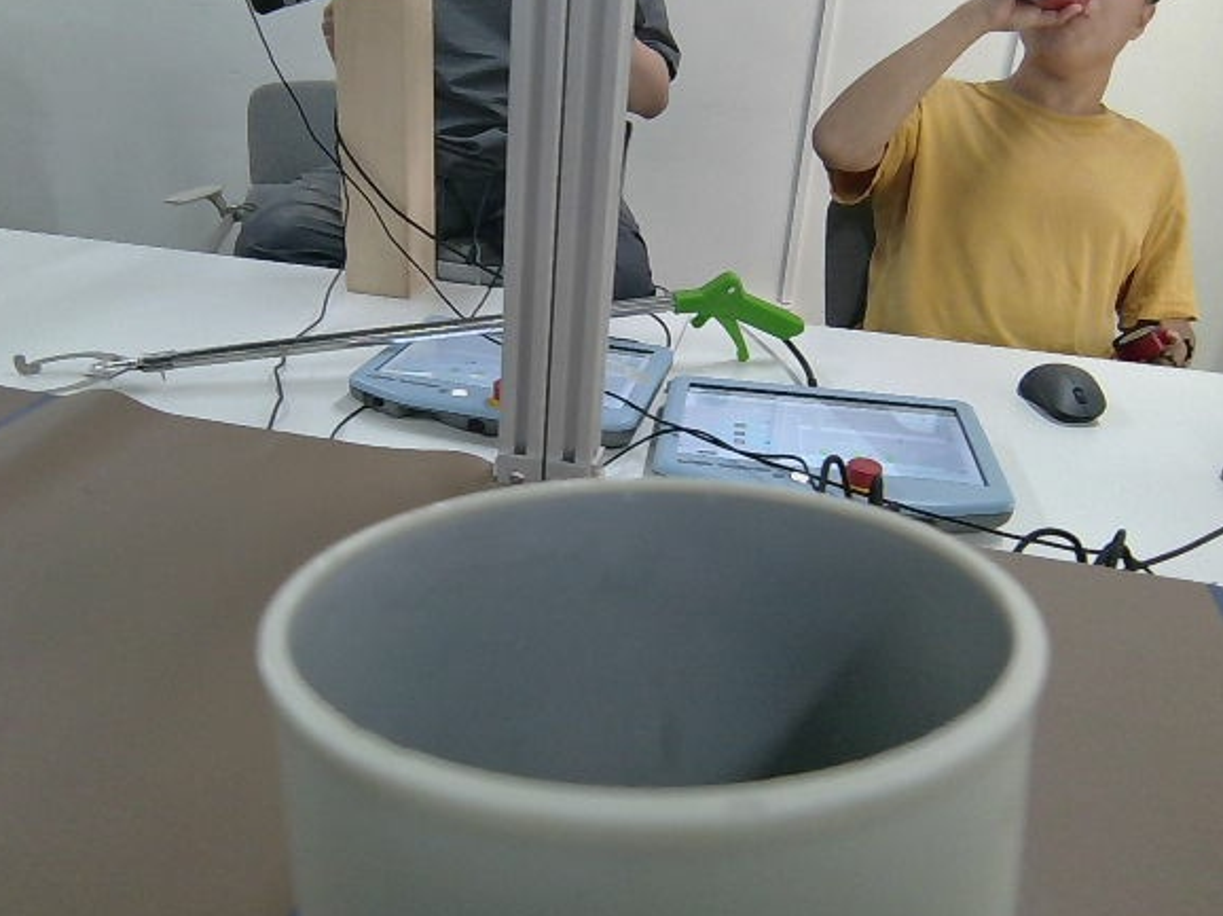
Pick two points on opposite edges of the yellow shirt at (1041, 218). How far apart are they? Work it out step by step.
True size ~ 46.0 cm
Edges: (875, 200), (1186, 235)
Size in pixels = sqrt((1186 - 875)**2 + (235 - 200)**2) = 313 px
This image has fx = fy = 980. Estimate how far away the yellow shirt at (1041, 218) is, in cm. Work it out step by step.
Depth = focal length * true size / size in pixels = 980 * 46.0 / 313 = 144.0 cm
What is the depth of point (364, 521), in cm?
60.1
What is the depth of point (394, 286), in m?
1.310
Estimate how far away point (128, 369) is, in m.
1.019
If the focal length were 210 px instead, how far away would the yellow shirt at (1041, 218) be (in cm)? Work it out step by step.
Depth = focal length * true size / size in pixels = 210 * 46.0 / 313 = 30.9 cm
